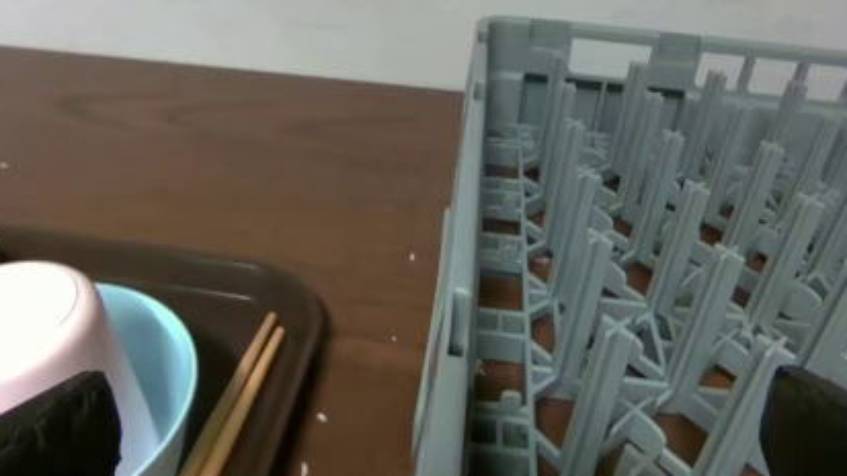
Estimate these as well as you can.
How far left or right should I steer the arm to line up with the brown serving tray near column 222, row 292?
1. 111 mm right
2. 111 mm left
2
If the gripper moves 94 mm in the direction it points, is it still short of the brown serving tray near column 222, row 292, or not?
1. Yes
2. No
1
